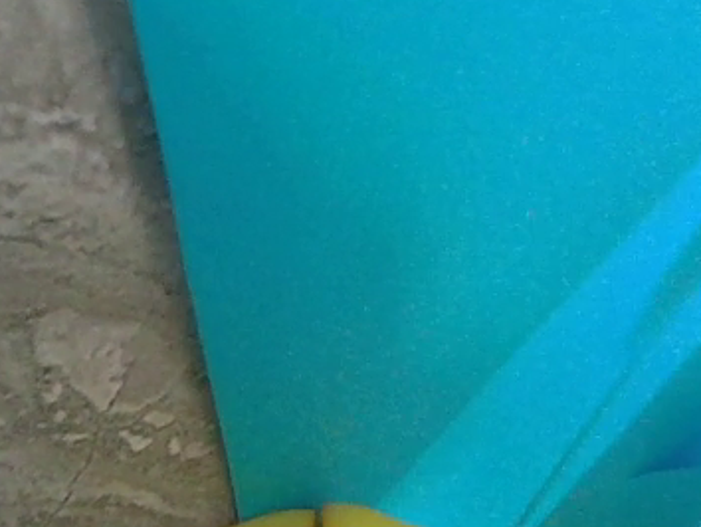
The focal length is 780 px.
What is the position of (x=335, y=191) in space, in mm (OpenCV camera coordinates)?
(-1, -7, 74)

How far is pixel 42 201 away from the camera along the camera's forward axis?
59 millimetres

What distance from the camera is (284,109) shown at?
2.65 inches

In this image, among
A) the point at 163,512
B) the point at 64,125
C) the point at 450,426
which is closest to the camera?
the point at 64,125

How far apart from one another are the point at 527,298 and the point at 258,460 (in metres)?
0.039

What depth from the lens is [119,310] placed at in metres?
0.067

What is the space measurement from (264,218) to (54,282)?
19mm

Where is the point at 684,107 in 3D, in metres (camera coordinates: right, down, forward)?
(0.042, -0.020, 0.100)

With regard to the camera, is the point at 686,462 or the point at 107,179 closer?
the point at 107,179

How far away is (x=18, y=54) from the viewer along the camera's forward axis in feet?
0.177

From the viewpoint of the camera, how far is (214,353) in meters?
0.074

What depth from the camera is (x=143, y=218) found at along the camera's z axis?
0.065 m

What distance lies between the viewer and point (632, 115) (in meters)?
0.095

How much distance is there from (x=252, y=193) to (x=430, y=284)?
0.086ft

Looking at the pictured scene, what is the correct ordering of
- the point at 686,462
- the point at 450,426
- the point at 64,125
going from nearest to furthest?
the point at 64,125 → the point at 450,426 → the point at 686,462

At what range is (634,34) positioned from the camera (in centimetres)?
8.9

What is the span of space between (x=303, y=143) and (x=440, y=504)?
0.057 m

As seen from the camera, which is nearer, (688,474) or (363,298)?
(363,298)

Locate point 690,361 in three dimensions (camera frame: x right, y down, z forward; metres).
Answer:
(0.055, 0.016, 0.128)

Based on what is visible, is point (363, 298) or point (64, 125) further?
point (363, 298)

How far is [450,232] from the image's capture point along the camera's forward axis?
0.279 ft

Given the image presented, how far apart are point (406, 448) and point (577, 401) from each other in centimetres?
3.1
